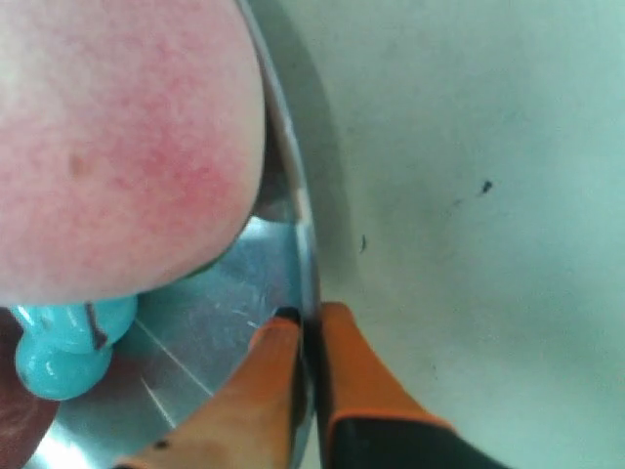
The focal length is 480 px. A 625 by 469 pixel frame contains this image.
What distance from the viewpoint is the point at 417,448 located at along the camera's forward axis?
63 mm

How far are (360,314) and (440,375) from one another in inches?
1.16

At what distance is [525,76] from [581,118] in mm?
16

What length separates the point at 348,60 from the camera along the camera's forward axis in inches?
5.50

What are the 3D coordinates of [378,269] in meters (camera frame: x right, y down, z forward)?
(0.021, 0.017, 0.148)

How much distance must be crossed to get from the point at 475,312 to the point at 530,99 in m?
0.06

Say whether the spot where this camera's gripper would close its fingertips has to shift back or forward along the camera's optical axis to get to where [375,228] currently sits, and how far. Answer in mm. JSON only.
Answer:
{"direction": "forward", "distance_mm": 26}

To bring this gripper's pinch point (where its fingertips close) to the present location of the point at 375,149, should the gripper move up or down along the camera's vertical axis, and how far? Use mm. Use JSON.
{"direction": "up", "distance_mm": 51}

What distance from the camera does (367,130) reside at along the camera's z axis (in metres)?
0.14

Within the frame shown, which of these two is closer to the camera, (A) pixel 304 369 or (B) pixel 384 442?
(B) pixel 384 442

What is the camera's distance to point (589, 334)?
12.2 centimetres

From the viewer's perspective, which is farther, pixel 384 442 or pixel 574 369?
pixel 574 369

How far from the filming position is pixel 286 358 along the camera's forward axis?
3.52 inches

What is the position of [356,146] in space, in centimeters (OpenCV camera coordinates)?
(1.4, -2.0, 14.4)

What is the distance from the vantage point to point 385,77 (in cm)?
13.6

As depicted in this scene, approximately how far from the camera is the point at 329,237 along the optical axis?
155 mm

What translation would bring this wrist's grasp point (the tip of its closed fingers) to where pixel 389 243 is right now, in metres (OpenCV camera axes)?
(0.024, -0.023, 0.025)

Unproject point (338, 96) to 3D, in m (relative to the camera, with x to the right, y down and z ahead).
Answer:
(0.008, -0.035, 0.144)

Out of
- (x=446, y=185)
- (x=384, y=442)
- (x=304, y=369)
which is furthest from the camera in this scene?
(x=446, y=185)

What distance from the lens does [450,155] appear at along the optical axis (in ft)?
0.43

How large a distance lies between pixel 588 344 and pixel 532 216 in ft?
0.12

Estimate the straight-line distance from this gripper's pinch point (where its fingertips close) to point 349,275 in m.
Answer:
0.04

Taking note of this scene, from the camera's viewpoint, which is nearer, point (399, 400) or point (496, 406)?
point (399, 400)

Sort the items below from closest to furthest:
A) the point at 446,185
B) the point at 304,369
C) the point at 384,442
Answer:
1. the point at 384,442
2. the point at 304,369
3. the point at 446,185

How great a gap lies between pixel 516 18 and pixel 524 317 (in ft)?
0.25

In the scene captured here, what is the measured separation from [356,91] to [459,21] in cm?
3.2

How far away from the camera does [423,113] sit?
13.2 cm
